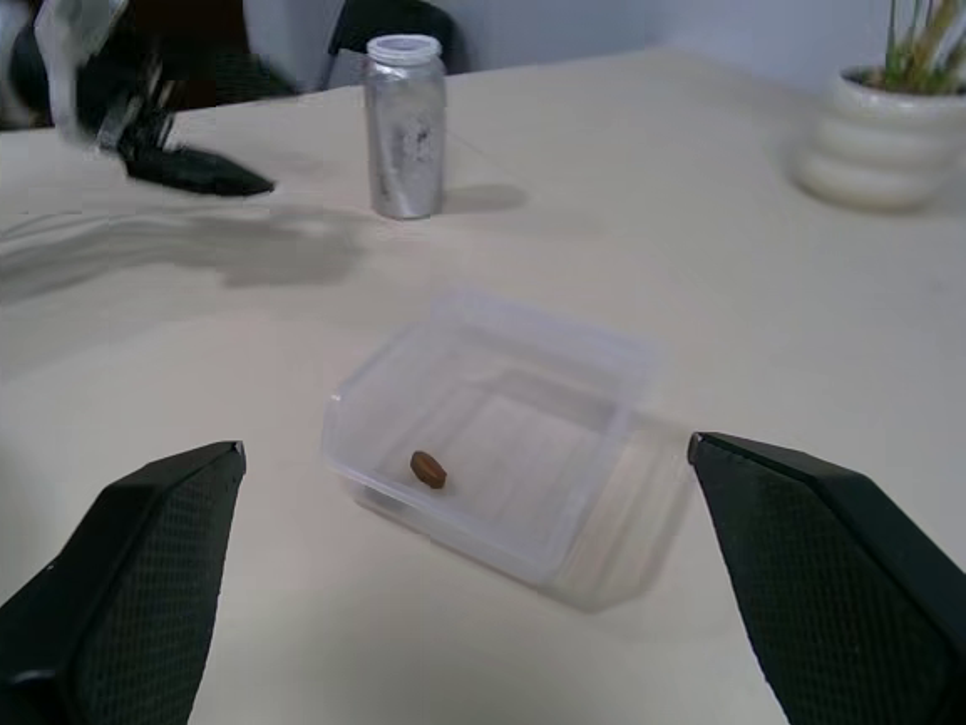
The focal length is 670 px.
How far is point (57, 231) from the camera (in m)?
0.458
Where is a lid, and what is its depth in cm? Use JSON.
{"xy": [399, 49], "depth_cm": 41.0}
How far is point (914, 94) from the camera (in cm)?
45.5
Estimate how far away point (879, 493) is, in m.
0.073
